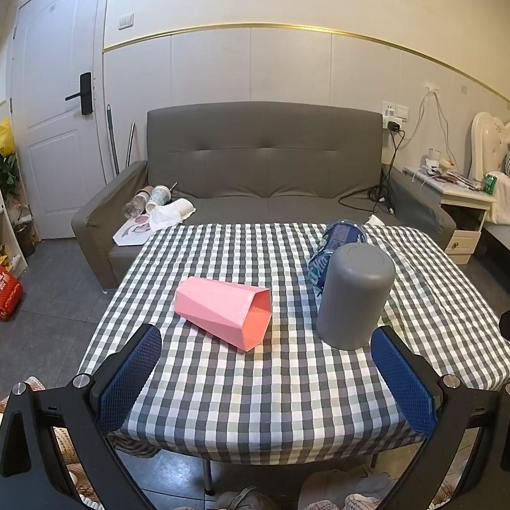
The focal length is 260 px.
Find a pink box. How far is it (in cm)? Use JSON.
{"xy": [236, 311], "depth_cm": 23.3}
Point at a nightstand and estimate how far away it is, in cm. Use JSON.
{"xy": [463, 246], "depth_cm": 116.6}
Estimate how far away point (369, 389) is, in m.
0.214
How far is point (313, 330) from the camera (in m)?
0.285
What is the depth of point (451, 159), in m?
1.227
